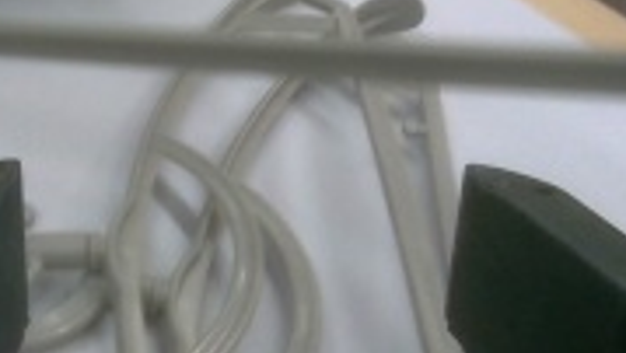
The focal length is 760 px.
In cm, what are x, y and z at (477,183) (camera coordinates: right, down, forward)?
(2.0, 0.1, 10.2)

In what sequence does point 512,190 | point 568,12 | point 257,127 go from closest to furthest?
point 512,190, point 257,127, point 568,12

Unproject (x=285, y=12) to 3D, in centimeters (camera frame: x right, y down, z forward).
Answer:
(-1.6, -8.6, 39.8)

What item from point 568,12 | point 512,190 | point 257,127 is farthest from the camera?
point 568,12

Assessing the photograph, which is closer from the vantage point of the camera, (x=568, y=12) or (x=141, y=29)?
(x=141, y=29)

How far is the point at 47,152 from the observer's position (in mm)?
295

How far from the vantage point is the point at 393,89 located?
0.380m

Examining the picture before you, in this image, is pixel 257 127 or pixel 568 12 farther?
pixel 568 12

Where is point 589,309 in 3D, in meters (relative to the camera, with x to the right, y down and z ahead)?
(0.027, 0.013, 0.082)

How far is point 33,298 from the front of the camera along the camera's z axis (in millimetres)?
248

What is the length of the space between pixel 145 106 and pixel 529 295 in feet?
0.853

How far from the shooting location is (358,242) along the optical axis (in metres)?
0.307

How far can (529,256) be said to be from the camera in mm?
92

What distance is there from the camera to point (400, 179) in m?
0.321

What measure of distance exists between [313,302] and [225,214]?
46 mm

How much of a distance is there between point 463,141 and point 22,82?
203 millimetres

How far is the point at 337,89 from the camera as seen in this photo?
0.374 m

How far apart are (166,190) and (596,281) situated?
0.764 ft

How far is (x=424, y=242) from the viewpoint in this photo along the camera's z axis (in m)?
0.307

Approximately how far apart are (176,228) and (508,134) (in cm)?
17.6

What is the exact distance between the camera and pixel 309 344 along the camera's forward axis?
254mm

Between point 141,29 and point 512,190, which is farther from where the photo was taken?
point 141,29

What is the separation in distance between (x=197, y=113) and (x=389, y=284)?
0.112 metres
